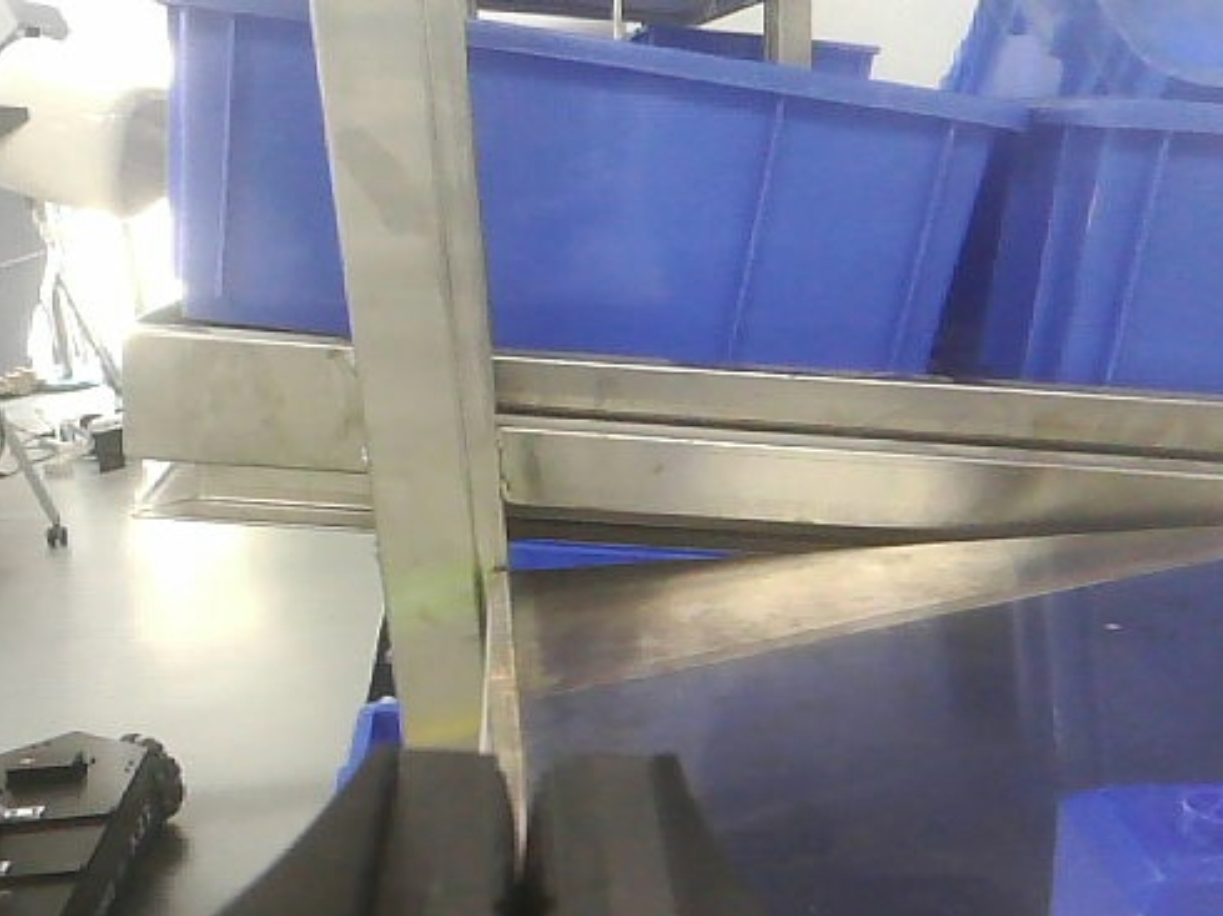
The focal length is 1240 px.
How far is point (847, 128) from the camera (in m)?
0.664
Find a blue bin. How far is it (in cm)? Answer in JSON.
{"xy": [1154, 255], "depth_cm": 64.2}
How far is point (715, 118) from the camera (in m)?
0.654
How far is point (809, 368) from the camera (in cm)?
66.3
